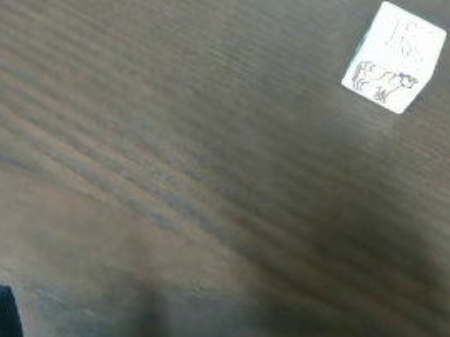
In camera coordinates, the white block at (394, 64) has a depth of 22 centimeters.
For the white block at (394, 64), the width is 3 centimeters.
